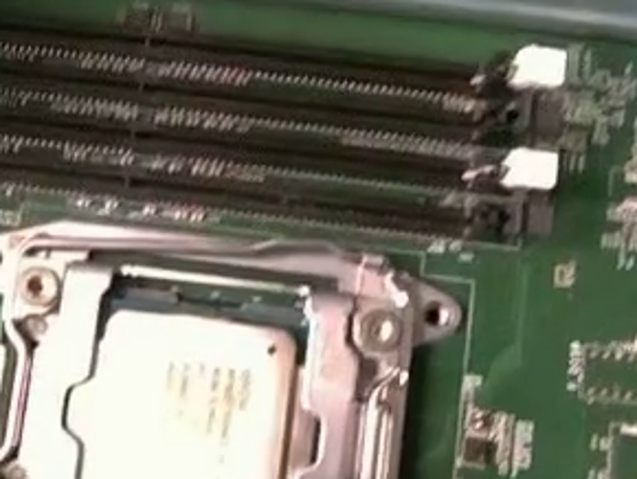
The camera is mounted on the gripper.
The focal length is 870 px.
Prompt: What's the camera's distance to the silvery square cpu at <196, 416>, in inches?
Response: 6.7 inches

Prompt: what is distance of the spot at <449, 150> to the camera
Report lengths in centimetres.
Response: 18.4 centimetres

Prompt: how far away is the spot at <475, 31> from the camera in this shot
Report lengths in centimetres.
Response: 19.0 centimetres

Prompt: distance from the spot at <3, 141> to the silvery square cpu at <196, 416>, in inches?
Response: 2.8 inches

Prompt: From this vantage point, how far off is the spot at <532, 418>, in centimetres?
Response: 18.2 centimetres

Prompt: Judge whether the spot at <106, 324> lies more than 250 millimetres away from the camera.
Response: no

